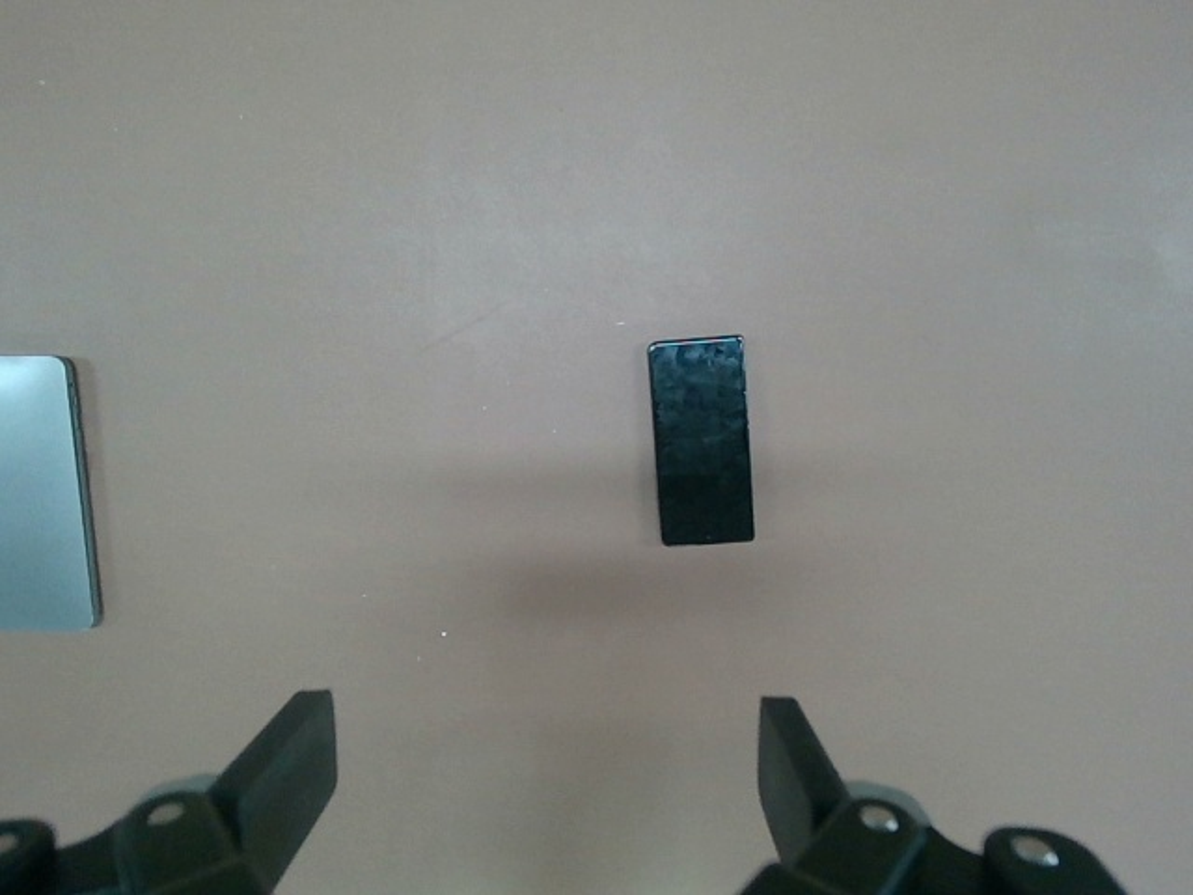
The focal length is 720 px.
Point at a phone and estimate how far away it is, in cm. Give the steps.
Position in the image: (47, 532)
Edge pixels: (50, 357), (50, 629)
Size in the image = 629 - 357 = 272 px
Real size: about 21.2 cm
Depth = focal length * real size / size in the image = 720 * 21.2 / 272 = 56.1 cm
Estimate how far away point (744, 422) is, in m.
0.55
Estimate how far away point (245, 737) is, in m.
0.58
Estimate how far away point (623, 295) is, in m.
0.54
